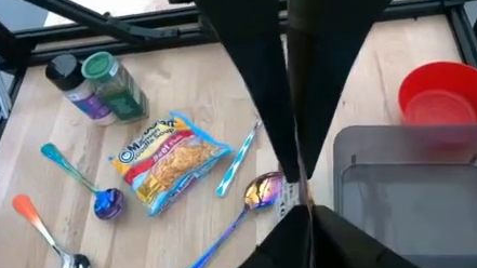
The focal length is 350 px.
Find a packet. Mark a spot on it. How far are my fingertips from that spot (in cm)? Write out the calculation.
Where the fingertips would meet: pixel (308, 218), depth ≈ 10.9 cm
Packet: pixel (175, 152), depth ≈ 44.2 cm
Ahead = object depth - fingertip depth = 44.2 - 10.9 = 33.3 cm
Right of the fingertips ≈ -13.5 cm
Down from the fingertips ≈ -2.6 cm
Total distance = √(ahead² + right² + down²) = √(33.3² + (-13.5)² + (-2.6)²) = 36.0 cm
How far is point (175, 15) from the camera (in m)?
0.60
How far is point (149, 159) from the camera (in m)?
0.45
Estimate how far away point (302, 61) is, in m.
0.11
